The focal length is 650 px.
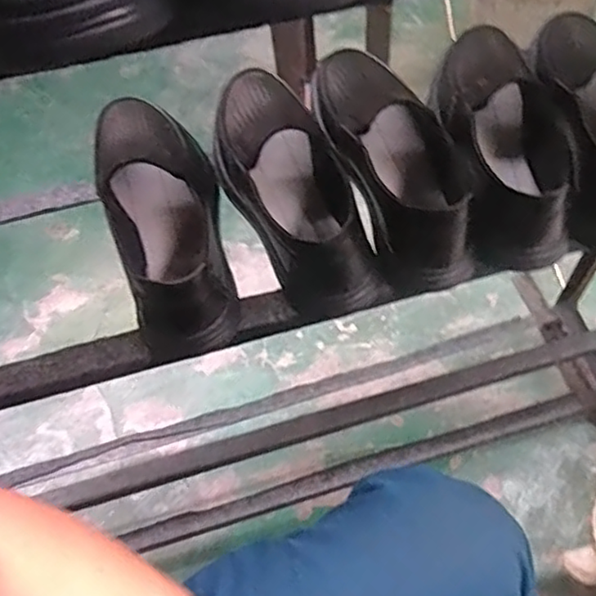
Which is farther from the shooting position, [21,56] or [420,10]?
[420,10]

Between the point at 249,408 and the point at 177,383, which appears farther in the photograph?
the point at 177,383

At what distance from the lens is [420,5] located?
173.1 centimetres

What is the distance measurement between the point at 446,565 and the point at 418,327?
3.015 ft

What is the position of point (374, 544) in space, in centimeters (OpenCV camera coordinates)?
(4.8, 15.3, 39.9)

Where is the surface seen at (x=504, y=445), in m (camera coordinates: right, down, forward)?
(0.378, 0.270, 1.158)

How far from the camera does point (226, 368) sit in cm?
125.6

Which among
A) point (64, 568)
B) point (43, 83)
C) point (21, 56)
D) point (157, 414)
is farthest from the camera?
point (43, 83)

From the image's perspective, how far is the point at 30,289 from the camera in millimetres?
1377

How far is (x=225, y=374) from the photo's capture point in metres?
1.24

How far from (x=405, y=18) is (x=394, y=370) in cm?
106.4

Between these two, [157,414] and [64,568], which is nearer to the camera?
[64,568]

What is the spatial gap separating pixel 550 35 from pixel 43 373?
57.2 centimetres

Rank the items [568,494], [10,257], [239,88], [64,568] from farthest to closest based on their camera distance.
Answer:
[10,257]
[568,494]
[239,88]
[64,568]

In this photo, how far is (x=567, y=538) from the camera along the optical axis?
41.48 inches

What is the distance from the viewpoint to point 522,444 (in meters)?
1.15

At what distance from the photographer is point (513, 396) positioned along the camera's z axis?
118.8cm

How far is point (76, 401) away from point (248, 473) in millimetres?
353

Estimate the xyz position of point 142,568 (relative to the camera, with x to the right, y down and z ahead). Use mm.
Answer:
(-79, 139, 338)

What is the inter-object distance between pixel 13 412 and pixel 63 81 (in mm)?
802

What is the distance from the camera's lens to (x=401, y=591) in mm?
378

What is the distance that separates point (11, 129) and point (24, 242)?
13.85 inches

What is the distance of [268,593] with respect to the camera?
406 millimetres
